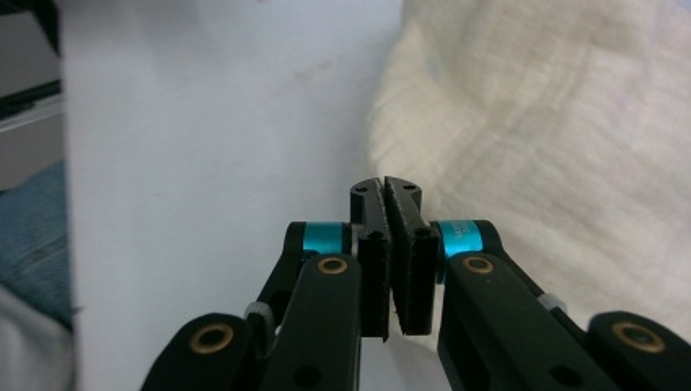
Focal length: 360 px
* **estimated 3D distance, the point at <553, 75> to the point at <367, 220>:** 15.6 centimeters
* **camera-to-point at <470, 294> distance:** 6.4 centimeters
* **the point at <367, 220> depth:** 8.9 centimeters
* **line length the point at <633, 61> to the point at <360, 52>:** 14.5 centimeters
